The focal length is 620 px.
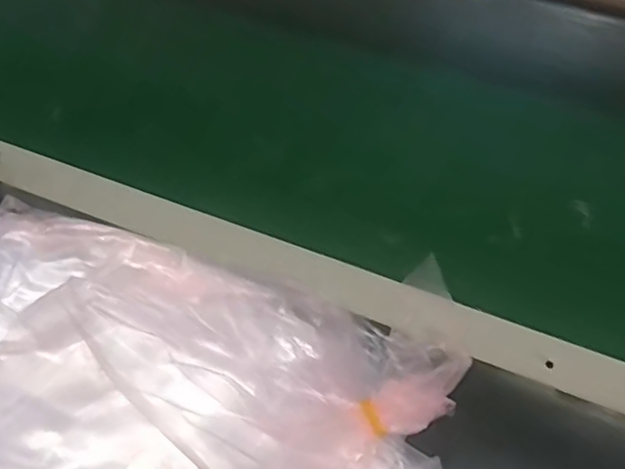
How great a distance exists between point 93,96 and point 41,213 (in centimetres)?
12.7

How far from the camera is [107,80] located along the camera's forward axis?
0.486m

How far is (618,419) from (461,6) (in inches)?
12.42

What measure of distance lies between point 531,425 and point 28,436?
0.292 m

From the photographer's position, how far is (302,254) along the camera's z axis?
41.0 cm

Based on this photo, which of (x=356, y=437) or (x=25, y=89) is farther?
(x=25, y=89)

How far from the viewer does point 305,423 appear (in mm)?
334

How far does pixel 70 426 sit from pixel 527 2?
0.459 m

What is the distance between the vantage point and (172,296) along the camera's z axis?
0.291 m

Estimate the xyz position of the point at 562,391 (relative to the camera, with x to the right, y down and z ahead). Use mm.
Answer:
(142, 94, 409)

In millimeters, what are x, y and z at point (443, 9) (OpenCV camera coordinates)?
(95, -176, 521)

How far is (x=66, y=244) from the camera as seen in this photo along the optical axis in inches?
14.62

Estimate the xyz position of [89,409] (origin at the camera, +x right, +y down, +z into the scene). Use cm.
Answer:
(-13.0, 10.2, 33.8)

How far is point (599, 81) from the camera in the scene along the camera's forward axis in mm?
508

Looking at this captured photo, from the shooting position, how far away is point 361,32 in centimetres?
50.8

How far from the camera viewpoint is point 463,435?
0.389m

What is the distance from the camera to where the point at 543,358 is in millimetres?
416

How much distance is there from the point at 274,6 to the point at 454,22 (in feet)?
0.458

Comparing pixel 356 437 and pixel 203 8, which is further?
pixel 203 8

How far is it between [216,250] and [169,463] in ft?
0.456
